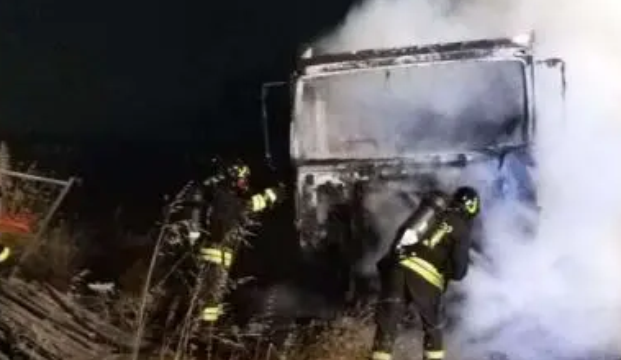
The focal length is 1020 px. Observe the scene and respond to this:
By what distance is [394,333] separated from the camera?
18.7ft

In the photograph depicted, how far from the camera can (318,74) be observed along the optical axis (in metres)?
7.79

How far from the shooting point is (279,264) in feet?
28.8

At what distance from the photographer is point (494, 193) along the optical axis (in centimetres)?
735

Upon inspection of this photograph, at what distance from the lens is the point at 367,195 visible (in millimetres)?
7652

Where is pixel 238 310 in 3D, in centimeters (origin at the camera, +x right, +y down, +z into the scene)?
(-56, 102, 802)

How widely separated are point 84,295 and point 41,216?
1460 millimetres

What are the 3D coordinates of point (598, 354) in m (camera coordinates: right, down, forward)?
(1.95, 1.18, 6.77)

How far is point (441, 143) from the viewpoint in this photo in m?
7.75

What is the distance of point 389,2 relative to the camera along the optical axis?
33.4ft

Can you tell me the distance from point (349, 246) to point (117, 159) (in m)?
10.9

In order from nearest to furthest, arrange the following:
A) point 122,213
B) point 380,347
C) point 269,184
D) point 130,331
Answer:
point 380,347 → point 130,331 → point 269,184 → point 122,213

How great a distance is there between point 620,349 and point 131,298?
3576 millimetres

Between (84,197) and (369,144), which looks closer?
(369,144)

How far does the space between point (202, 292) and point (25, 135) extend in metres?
11.6

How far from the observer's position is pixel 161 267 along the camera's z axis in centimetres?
854

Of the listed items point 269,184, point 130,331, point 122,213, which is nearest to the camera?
point 130,331

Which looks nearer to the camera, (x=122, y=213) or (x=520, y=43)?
(x=520, y=43)

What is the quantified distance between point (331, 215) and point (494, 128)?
139 cm

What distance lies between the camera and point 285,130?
8.07 metres

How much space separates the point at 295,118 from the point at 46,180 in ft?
6.98

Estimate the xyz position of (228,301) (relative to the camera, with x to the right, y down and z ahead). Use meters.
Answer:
(-0.65, 0.97, 8.16)

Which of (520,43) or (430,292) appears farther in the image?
(520,43)
